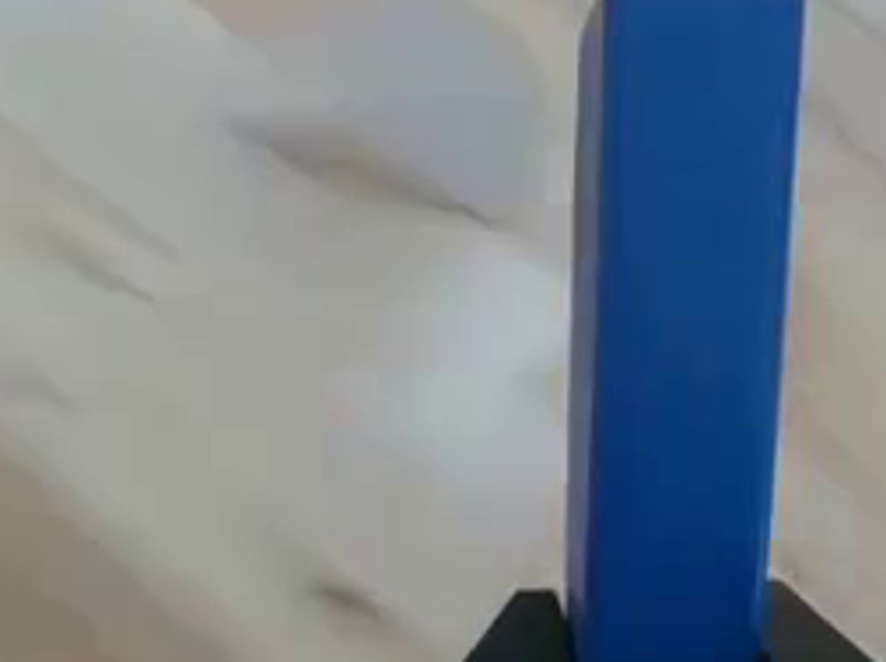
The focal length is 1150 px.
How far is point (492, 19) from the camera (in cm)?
23.5
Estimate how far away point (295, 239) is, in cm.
22.9
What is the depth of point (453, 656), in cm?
21.3
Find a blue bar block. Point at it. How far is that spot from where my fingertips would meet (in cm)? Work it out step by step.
Where the fingertips would meet: at (618, 645), depth: about 10.9 cm
Blue bar block: at (688, 40), depth: about 8.1 cm
Forward = object depth - fingertip depth = 8.1 - 10.9 = -2.8 cm
Right of the fingertips: about 0.2 cm
Down from the fingertips: about -4.7 cm
Distance = sqrt(forward^2 + right^2 + down^2) = sqrt((-2.8)^2 + 0.2^2 + (-4.7)^2) = 5.5 cm
